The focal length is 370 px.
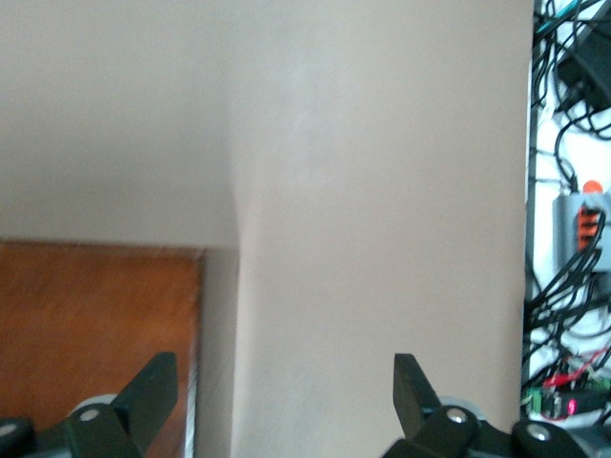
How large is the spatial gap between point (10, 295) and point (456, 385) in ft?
1.470

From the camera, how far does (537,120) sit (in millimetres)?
480

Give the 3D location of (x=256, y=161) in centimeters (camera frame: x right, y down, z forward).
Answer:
(-6.2, -8.4, 43.7)

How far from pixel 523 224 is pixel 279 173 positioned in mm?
313

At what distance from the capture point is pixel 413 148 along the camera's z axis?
1.491ft

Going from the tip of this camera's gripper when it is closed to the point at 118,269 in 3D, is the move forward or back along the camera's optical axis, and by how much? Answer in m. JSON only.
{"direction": "forward", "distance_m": 0.051}

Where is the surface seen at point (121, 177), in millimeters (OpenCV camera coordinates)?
(-214, -63, 421)

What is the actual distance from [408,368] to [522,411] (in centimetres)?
43.8

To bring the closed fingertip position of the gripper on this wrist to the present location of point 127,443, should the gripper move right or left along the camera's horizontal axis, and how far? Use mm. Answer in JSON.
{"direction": "left", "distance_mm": 32}

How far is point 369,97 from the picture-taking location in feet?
1.484

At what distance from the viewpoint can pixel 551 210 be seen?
0.477 metres

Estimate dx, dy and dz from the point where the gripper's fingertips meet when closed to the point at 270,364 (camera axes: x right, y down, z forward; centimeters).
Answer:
(-3.3, 8.9, 26.3)

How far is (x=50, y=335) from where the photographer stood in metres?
0.211

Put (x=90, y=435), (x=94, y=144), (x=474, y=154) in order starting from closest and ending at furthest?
(x=90, y=435) → (x=94, y=144) → (x=474, y=154)

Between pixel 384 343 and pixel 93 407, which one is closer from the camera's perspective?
pixel 93 407

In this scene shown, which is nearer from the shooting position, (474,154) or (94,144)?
(94,144)

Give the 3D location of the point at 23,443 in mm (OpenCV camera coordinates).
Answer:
(-73, 54, 94)

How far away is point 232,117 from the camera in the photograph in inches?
17.17

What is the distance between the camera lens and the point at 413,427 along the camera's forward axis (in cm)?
12.0

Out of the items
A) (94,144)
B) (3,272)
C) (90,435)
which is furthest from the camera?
(94,144)

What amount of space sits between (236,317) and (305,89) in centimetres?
28.3

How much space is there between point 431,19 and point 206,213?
369 millimetres

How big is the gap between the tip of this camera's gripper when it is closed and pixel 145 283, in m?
0.105

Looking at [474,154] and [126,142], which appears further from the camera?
[474,154]

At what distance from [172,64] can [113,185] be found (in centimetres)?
15.8

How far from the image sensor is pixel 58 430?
10.3 cm

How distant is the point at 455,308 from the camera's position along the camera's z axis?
0.450 m
